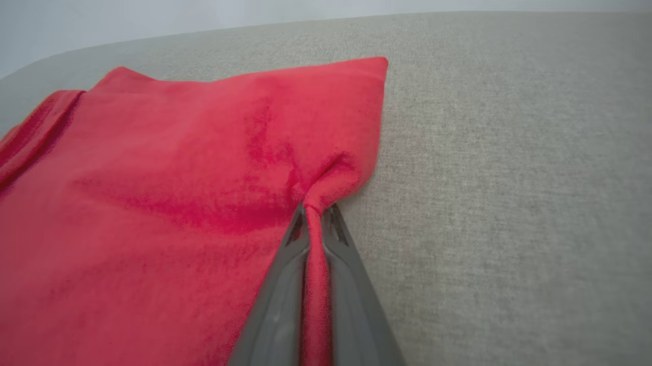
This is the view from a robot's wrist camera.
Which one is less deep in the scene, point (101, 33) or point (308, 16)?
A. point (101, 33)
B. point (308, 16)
B. point (308, 16)
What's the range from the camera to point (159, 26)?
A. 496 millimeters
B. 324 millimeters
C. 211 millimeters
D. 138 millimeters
A. 496 millimeters
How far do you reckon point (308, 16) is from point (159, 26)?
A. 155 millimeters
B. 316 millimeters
B. 316 millimeters
